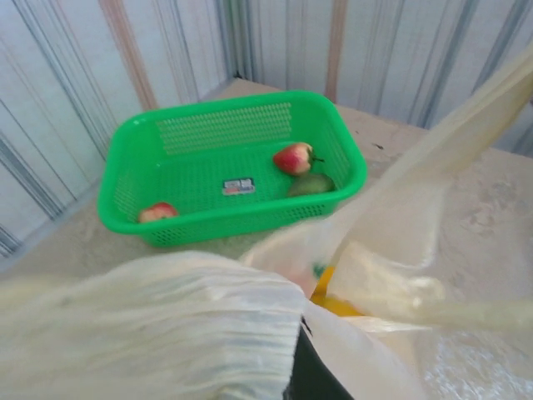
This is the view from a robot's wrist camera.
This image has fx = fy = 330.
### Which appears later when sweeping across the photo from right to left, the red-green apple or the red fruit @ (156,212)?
the red fruit

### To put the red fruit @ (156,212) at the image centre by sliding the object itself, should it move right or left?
right

